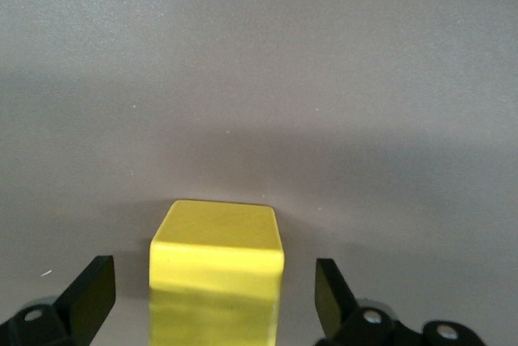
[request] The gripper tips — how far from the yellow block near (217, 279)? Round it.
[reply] 3 cm
